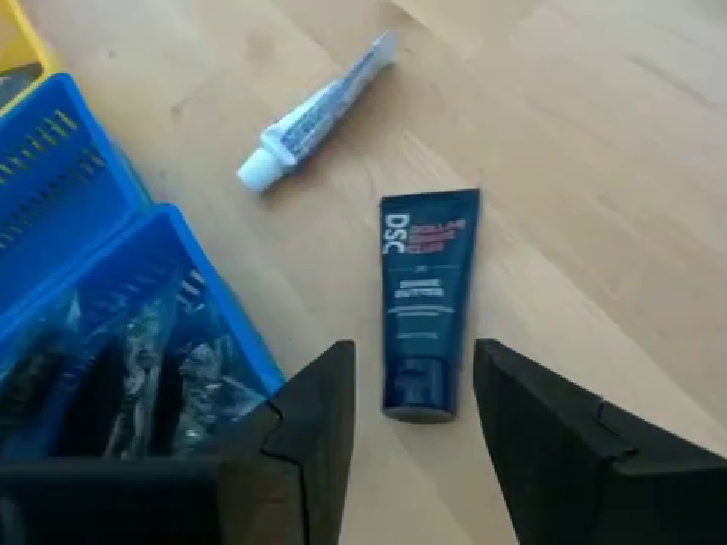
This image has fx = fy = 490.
[request] If this image were a map with north pointing down, which of the dark navy tube @ [426, 300] or the white tube @ [318, 111] would lie further north?
[reply] The dark navy tube
[request] Using top-left origin pixel coordinates, which of the white tube @ [318, 111] or the dark navy tube @ [426, 300] has the maximum vertical coordinate?
[reply] The dark navy tube
